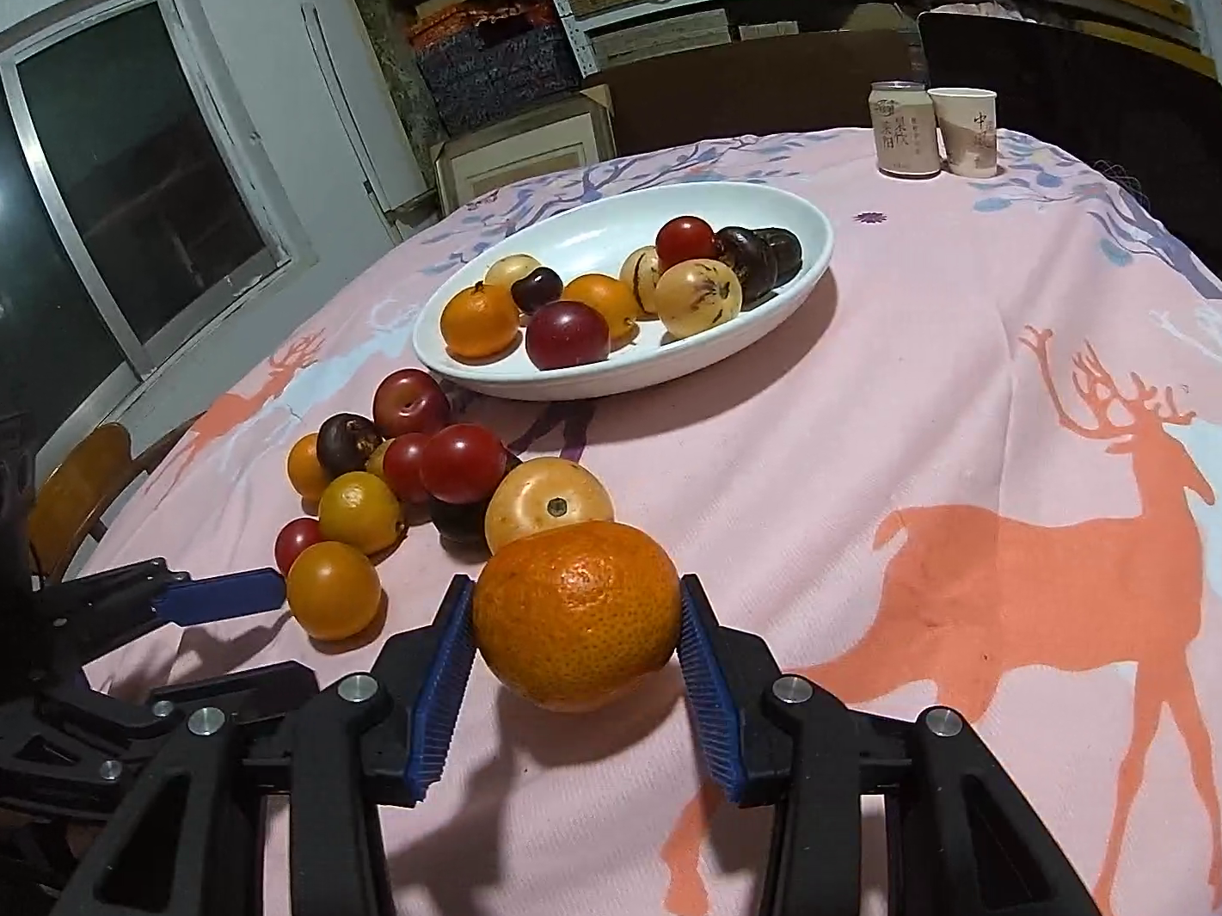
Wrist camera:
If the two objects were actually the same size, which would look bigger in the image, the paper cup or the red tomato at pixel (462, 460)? The red tomato.
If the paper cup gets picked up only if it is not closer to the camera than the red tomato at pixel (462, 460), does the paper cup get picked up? Yes.
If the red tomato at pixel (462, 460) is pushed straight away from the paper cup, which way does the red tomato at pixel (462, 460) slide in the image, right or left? Left.
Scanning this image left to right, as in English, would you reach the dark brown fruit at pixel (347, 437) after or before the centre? Before.
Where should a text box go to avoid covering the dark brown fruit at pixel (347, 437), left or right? Right.
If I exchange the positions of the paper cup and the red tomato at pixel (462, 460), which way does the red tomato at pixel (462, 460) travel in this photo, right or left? Right.
